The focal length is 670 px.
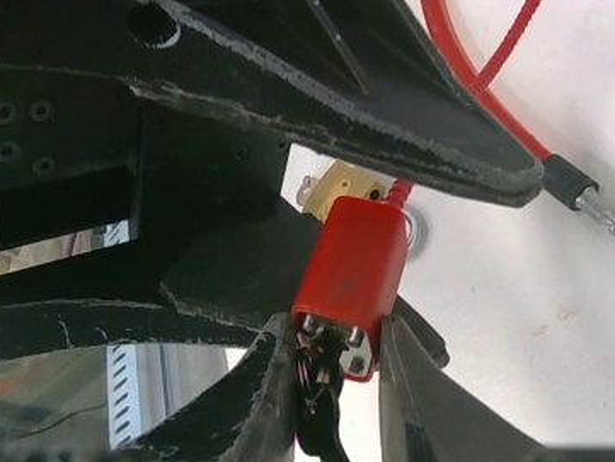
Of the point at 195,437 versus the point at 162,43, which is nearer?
the point at 195,437

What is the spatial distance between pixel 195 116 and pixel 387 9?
56 millimetres

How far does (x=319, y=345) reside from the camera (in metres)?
0.14

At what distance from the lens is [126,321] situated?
0.557 feet

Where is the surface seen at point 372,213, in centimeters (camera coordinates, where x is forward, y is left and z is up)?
(14.4, -1.4, 0.4)

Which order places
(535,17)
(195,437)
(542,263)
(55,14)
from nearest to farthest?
(195,437) → (55,14) → (542,263) → (535,17)

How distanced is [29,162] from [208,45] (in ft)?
0.19

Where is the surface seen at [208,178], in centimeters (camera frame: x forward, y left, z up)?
(19.1, 2.8, 1.5)

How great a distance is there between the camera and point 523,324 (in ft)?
0.97

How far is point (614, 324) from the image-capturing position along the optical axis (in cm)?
26.9

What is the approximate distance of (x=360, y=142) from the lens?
12.9 cm

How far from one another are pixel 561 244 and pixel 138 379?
31.9 centimetres

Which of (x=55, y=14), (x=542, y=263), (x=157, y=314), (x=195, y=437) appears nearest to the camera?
(x=195, y=437)

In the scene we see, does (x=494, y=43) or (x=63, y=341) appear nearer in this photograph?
(x=63, y=341)

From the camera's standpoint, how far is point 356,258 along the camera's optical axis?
5.44 inches

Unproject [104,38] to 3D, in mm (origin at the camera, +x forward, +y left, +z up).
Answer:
(122, 36, 35)

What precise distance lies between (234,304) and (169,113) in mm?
51

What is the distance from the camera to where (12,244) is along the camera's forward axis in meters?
0.18

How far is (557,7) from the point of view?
350mm

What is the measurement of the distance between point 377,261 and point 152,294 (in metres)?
0.06

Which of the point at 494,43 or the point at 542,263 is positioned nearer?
the point at 542,263

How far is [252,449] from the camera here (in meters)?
0.07
